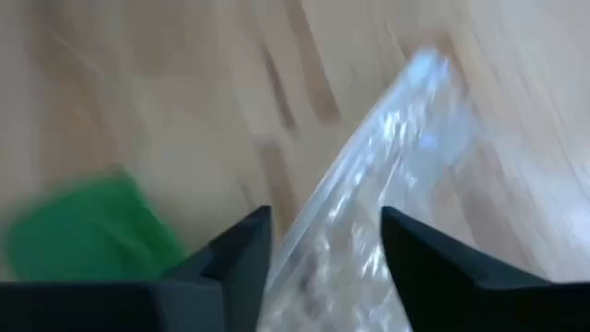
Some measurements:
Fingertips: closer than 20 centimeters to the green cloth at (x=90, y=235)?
yep
